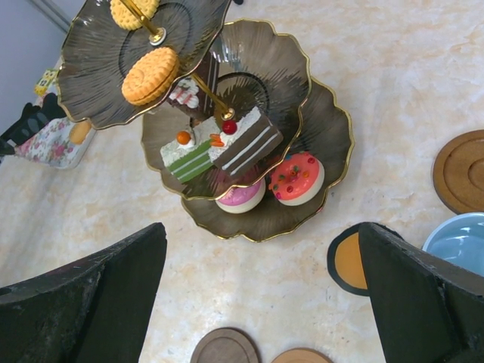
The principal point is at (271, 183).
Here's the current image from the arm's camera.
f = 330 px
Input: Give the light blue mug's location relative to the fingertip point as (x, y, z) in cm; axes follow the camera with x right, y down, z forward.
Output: 20.8, 3.6, 16.9
